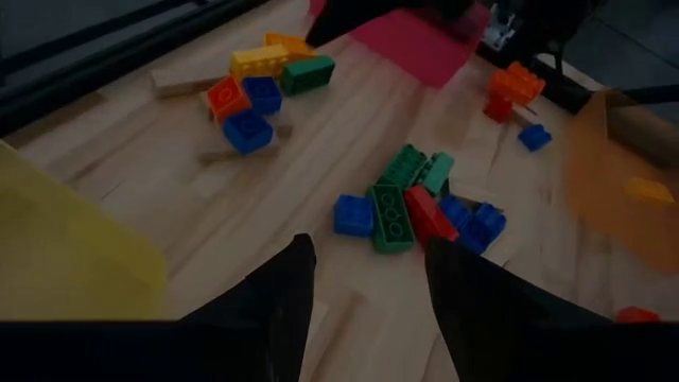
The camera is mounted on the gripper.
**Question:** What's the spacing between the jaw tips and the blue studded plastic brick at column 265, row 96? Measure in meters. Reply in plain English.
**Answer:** About 0.270 m from the blue studded plastic brick at column 265, row 96.

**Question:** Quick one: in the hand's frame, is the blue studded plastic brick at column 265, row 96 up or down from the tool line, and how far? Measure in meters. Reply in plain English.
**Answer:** In the gripper's frame, the vertical correction needed to align with the blue studded plastic brick at column 265, row 96 is 0.031 m up.

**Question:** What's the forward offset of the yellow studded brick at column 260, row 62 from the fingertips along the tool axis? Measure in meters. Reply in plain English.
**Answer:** About 0.302 m, forward only.

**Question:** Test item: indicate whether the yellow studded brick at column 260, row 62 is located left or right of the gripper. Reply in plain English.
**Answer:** left

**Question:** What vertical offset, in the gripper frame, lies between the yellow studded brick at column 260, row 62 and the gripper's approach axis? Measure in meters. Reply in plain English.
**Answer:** That's 0.063 m up, gripper frame.

